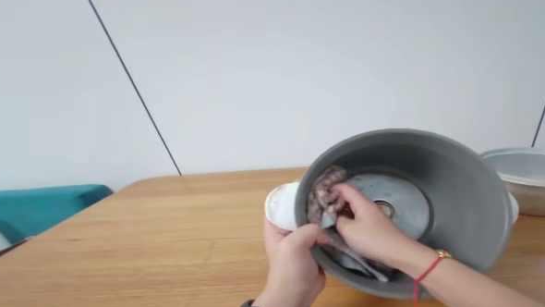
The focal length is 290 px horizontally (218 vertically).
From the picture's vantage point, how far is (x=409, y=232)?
0.353 metres

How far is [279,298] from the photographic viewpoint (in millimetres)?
236

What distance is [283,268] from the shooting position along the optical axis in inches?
9.47

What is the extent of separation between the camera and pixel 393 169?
1.306 ft

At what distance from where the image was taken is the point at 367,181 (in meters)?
0.382

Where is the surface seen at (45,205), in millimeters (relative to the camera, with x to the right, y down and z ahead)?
(-740, 241, 1120)

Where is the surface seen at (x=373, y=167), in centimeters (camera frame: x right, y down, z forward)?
(14.8, 2.5, 40.2)

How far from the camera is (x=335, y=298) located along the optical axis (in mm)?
372

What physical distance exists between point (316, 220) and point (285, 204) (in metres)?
0.040

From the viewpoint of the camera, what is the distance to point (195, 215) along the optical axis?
2.570 feet

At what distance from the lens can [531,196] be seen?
42.2 centimetres

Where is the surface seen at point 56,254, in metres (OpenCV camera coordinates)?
(-0.434, 0.278, 0.662)

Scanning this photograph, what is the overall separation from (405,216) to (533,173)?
0.384 m

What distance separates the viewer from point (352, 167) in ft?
1.339
